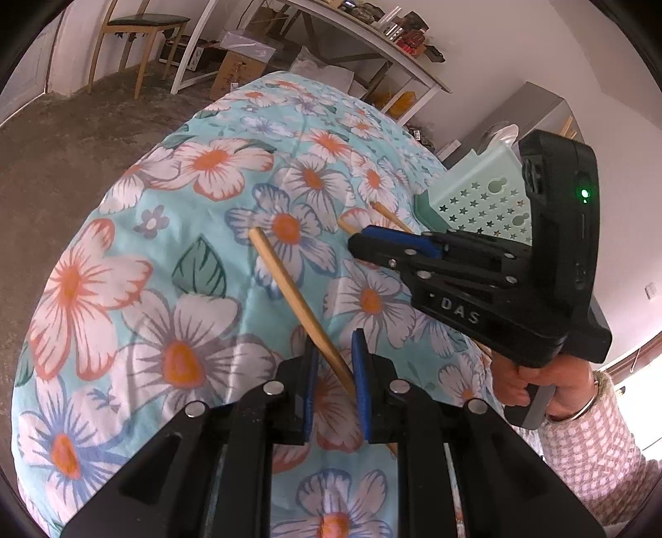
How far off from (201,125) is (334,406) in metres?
0.219

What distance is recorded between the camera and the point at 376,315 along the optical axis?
150 mm

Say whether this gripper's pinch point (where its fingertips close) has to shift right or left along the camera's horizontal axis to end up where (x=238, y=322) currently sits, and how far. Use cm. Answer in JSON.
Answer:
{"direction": "left", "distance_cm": 3.8}

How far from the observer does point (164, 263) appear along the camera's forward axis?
0.092 meters

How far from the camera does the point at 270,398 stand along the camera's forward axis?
0.233 feet

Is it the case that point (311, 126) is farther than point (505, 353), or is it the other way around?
point (311, 126)

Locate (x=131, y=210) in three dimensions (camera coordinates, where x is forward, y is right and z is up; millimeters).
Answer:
(94, -99, 34)

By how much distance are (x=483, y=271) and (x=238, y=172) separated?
149 millimetres

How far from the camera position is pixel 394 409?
0.236ft

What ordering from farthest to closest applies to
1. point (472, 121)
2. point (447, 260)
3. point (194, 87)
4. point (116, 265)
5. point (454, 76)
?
point (472, 121) → point (454, 76) → point (194, 87) → point (447, 260) → point (116, 265)

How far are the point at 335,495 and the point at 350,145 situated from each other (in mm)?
292

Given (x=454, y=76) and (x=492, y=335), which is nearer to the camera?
(x=492, y=335)

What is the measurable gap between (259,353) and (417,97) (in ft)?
7.974

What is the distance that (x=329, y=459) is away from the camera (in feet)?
0.309

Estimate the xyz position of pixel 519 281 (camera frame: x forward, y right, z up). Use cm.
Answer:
(11.0, 10.3, -0.1)

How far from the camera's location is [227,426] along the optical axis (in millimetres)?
62

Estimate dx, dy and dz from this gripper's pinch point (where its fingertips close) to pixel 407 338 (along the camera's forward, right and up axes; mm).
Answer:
(29, 51, -4)

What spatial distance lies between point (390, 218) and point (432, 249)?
0.062 metres

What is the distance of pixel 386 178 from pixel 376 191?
3.4 centimetres

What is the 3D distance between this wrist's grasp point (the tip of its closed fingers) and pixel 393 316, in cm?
5.1

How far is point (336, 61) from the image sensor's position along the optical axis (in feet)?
4.589

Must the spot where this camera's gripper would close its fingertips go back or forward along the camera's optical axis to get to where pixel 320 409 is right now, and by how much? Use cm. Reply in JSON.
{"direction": "back", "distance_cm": 2.5}

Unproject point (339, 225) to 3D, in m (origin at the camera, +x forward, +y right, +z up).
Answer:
(0.169, 0.005, 0.036)

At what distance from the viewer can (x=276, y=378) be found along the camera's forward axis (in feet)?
0.281

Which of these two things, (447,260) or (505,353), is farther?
(447,260)

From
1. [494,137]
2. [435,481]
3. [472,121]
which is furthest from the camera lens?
[472,121]

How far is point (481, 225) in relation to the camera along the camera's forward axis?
0.273m
